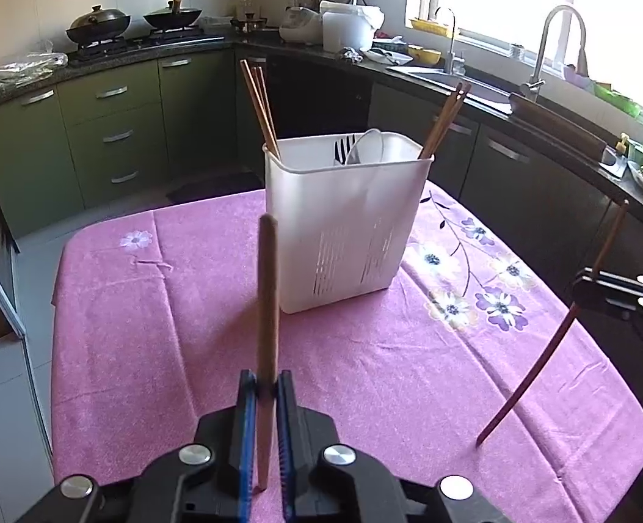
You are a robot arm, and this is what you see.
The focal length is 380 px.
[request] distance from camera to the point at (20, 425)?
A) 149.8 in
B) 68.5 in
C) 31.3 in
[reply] C)
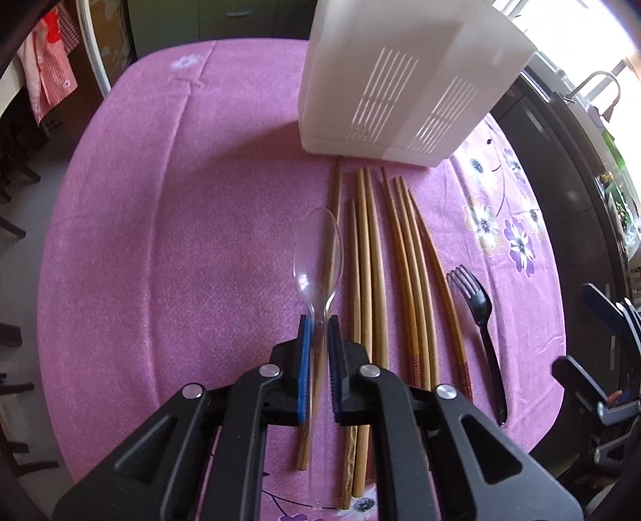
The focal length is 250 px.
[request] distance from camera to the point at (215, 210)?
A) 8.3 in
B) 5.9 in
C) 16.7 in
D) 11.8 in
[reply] B)
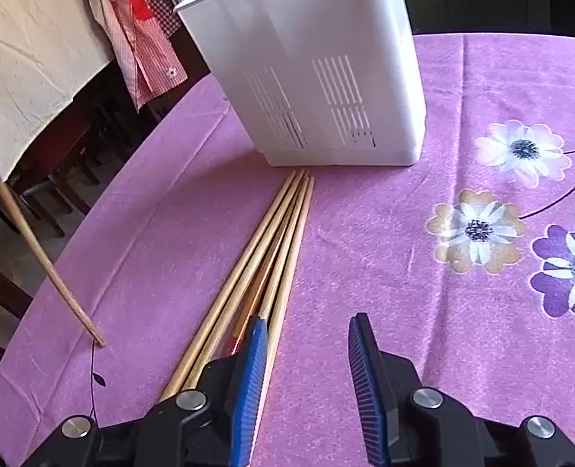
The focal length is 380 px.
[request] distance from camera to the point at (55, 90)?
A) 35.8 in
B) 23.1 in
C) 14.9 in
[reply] A)
